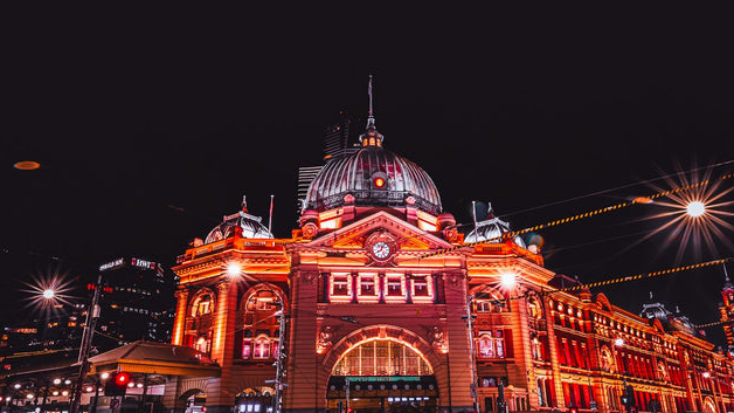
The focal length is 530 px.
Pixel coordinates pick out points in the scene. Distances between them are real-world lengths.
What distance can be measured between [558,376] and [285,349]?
100ft

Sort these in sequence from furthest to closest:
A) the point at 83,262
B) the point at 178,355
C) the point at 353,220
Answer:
the point at 353,220
the point at 178,355
the point at 83,262

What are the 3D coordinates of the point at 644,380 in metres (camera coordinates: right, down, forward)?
(39.81, 25.21, 74.38)

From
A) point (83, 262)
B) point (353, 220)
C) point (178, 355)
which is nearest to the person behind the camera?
point (83, 262)

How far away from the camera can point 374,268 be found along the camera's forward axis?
5461 cm

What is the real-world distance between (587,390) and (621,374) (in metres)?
7.97

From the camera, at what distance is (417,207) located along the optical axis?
214 ft

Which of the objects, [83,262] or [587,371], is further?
[587,371]

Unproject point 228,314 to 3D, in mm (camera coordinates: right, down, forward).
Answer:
(-14144, 11137, 53144)

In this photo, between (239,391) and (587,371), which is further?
(587,371)

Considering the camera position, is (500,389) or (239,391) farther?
(239,391)

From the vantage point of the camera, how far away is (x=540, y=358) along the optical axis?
57.0 metres

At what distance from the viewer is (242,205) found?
233ft

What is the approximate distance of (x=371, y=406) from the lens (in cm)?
4889

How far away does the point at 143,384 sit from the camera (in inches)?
2009

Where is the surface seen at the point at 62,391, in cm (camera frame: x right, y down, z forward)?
(-4001, 2446, 6784)

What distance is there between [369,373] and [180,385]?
19192 mm

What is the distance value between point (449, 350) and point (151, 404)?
3084cm

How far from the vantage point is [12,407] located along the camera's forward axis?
77.8 meters

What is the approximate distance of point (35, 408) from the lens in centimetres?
7537

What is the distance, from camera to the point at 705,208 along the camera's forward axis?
1884 cm

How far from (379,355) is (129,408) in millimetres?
28449

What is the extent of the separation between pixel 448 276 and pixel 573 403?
71.9 ft
